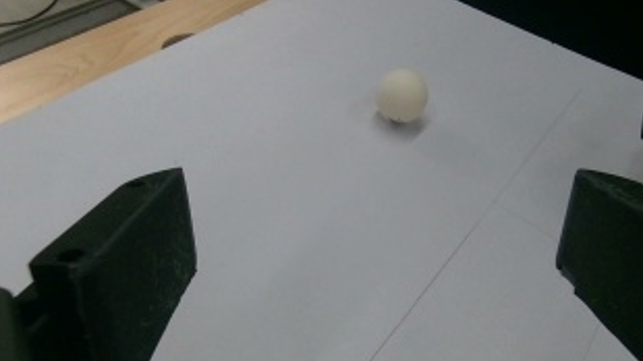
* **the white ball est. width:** 3.6 cm.
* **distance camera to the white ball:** 32.9 cm.
